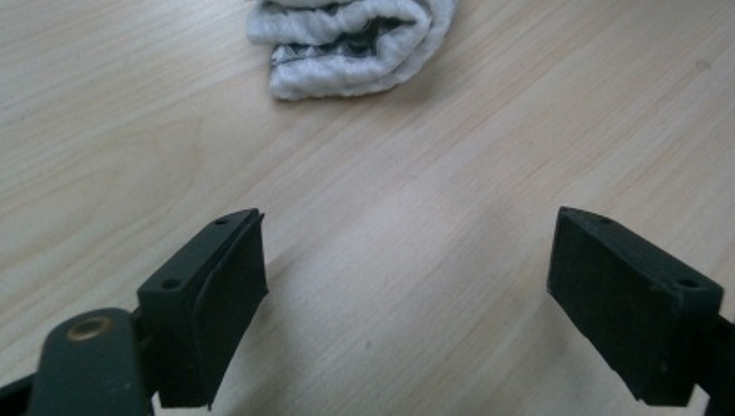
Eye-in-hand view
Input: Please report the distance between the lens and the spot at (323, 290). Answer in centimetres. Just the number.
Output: 11.4
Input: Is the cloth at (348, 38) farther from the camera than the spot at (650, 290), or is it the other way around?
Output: cloth at (348, 38)
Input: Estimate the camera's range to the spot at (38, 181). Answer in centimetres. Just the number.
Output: 12.4
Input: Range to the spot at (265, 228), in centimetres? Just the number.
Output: 12.1
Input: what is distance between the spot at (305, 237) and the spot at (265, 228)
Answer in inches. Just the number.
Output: 0.5
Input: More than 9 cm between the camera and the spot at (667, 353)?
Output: no
